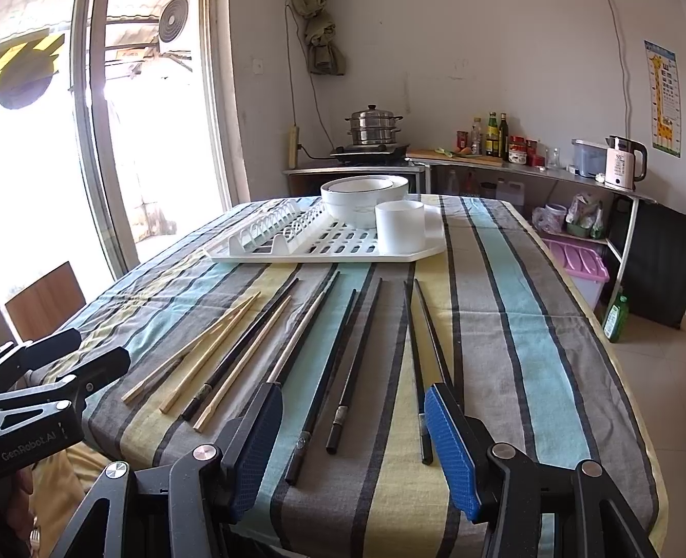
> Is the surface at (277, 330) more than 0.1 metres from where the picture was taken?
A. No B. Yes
B. Yes
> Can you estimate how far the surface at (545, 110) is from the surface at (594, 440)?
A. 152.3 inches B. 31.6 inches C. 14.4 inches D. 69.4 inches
D. 69.4 inches
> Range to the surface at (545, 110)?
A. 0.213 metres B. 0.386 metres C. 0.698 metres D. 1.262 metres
D. 1.262 metres
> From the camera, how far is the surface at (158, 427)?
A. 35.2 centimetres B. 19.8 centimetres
B. 19.8 centimetres
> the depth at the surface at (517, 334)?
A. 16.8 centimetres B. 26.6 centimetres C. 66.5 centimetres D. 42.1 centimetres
B. 26.6 centimetres
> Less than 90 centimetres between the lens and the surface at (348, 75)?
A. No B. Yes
A. No
